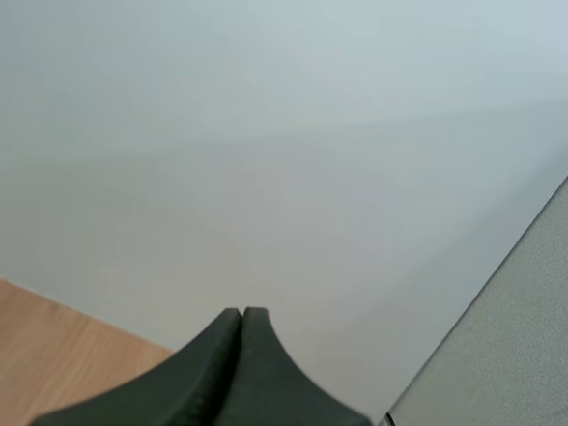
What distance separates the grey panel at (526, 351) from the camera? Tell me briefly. Looks like 47.5 cm.
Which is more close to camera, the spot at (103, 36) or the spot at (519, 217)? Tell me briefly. Closer: the spot at (103, 36)
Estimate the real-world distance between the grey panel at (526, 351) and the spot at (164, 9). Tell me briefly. Estimated: 60.4 cm.
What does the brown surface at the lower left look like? It looks like a plain, light brown surface with a wood-like tone.
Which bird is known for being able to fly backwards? The hummingbird
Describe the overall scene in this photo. A large, smooth, pale bluish-grey surface fills most of the view, with a brown area at the lower left and a textured grey area at the lower right. A dark, pointed shape, probably part of the gripper, rises from the bottom edge. No loose items can be clearly made out.
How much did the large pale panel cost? The photo can't show what the panel cost, so I can't tell.
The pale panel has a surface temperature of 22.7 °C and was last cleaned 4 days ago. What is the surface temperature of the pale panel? 22.7 °C
